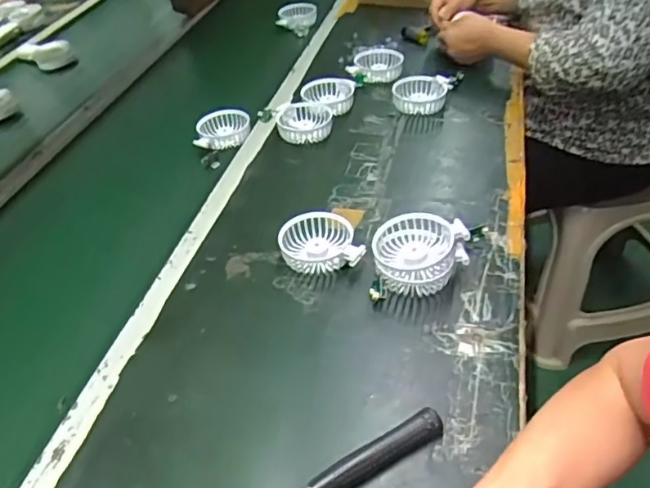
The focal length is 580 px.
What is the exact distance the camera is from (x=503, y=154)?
857mm

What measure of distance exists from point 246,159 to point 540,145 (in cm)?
55.6

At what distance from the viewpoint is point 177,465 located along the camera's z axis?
0.516 m

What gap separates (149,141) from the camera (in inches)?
35.44

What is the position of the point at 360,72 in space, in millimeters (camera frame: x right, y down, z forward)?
(65, -309, 1042)

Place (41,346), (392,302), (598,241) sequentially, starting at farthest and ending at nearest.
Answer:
1. (598,241)
2. (41,346)
3. (392,302)

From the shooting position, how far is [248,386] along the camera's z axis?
574mm

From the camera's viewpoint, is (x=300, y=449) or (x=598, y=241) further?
(x=598, y=241)

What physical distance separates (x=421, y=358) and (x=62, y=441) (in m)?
0.359

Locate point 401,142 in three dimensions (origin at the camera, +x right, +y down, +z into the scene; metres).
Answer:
(0.118, -0.158, 0.897)

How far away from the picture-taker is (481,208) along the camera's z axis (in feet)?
2.492

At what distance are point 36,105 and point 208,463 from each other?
1183 millimetres

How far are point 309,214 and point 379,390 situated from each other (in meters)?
0.248

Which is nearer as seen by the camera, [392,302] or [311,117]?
[392,302]

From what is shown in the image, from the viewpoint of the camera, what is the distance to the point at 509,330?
60.1cm

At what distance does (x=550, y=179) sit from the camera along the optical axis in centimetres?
110.5

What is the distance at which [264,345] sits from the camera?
610 mm

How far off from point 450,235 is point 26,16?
4.508 ft

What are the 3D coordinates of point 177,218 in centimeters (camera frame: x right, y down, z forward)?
(-24.5, -4.3, 96.0)

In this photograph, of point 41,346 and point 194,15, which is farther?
point 194,15

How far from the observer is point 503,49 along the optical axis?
1.043 meters

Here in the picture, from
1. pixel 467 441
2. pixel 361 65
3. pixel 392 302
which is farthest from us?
pixel 361 65

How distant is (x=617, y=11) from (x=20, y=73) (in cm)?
124.7
